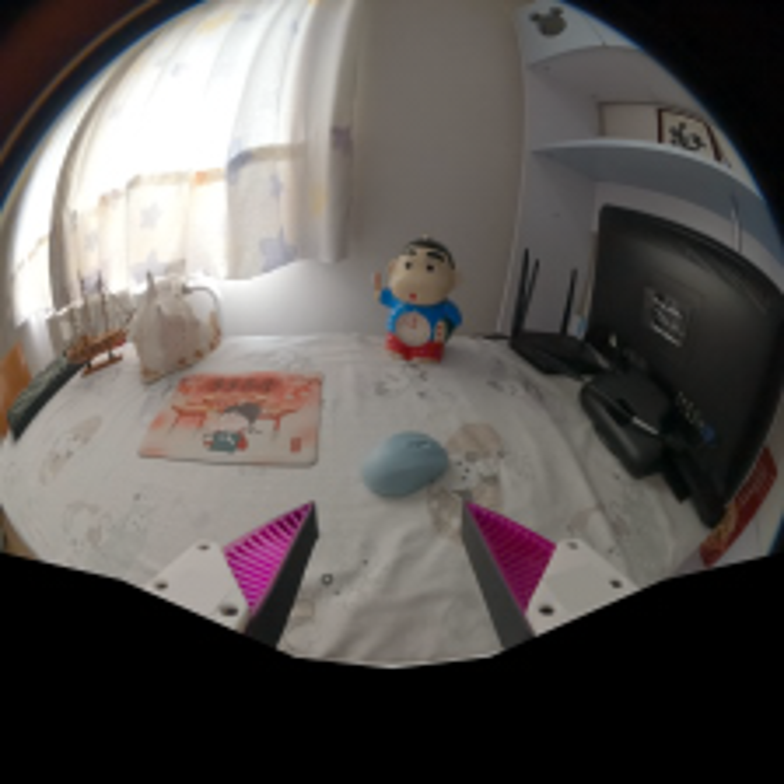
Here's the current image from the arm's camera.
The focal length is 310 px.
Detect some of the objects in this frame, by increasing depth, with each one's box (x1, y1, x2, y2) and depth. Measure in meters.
- blue computer mouse: [360, 430, 448, 497], 0.312 m
- cartoon boy figurine: [203, 402, 259, 455], 0.379 m
- red mouse pad: [140, 371, 322, 466], 0.391 m
- white fabric bag: [130, 273, 220, 382], 0.420 m
- cartoon boy figurine: [374, 238, 462, 360], 0.459 m

